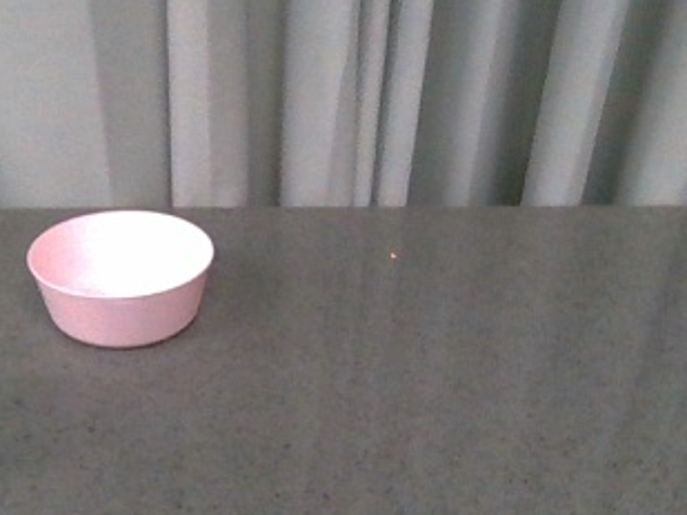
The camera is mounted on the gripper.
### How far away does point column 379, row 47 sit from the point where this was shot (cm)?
68.9

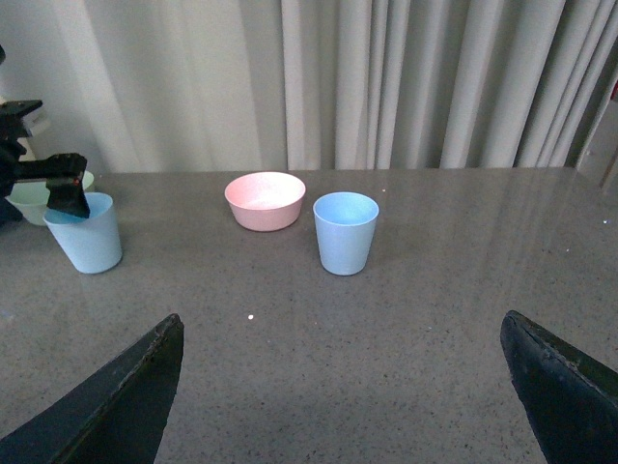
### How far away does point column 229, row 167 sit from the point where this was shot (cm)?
75.8

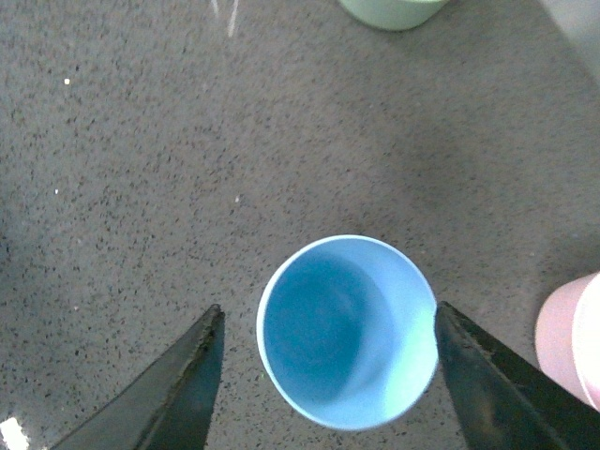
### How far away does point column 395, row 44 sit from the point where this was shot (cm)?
30.7

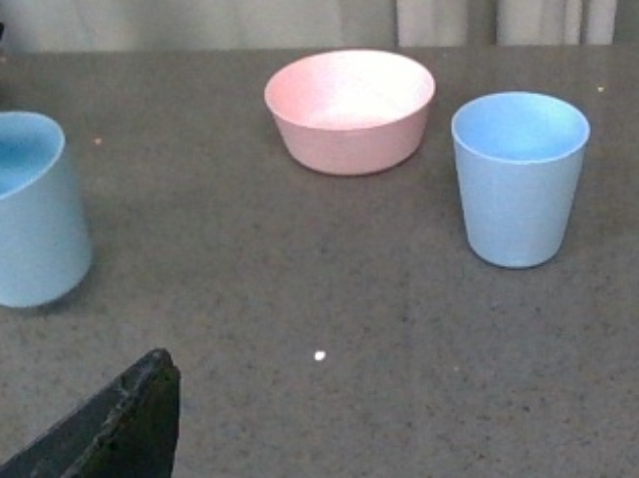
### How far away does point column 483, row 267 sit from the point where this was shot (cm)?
47.1

